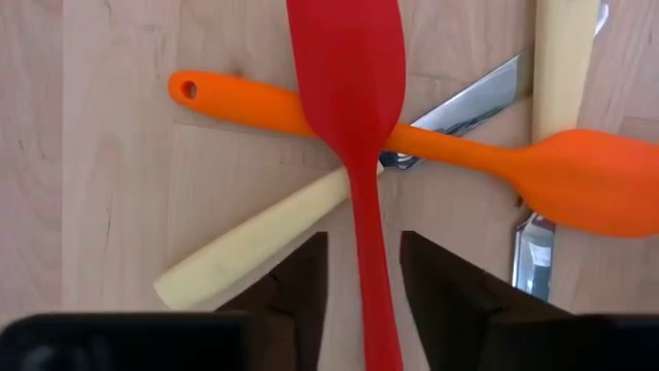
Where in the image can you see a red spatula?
(350, 82)

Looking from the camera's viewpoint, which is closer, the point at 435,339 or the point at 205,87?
the point at 435,339

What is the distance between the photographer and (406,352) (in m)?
0.160

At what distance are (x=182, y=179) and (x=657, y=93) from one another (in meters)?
0.208

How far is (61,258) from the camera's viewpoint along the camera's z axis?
0.154 m

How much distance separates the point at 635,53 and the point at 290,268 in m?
0.168

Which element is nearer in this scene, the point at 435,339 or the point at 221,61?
the point at 435,339

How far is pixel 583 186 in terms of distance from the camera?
0.431ft

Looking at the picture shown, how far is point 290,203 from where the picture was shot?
0.453 ft

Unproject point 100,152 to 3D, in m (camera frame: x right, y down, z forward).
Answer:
(-0.102, -0.016, 0.147)

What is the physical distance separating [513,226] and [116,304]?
0.189 metres

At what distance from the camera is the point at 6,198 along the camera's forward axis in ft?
0.492

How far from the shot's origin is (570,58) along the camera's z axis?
0.417 feet

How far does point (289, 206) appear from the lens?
138mm

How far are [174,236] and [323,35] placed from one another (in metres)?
0.109

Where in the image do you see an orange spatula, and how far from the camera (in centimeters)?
(577, 179), 13.1 centimeters

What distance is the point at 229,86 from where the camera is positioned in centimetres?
13.5

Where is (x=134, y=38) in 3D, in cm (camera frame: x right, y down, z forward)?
(-8.3, -6.3, 13.9)

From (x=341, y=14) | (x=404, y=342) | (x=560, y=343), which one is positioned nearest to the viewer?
(x=560, y=343)
